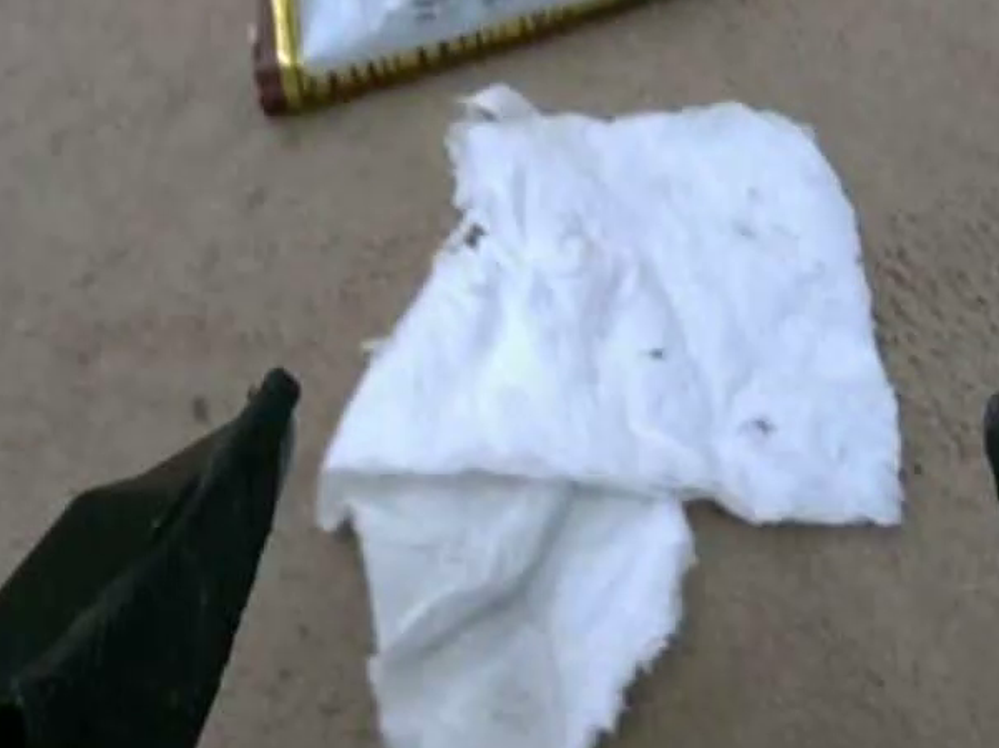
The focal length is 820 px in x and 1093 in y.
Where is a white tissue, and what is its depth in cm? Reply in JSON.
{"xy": [616, 417], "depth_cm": 18.5}
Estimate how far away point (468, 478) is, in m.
0.172
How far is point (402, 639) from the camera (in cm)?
15.5
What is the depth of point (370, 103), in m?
0.240
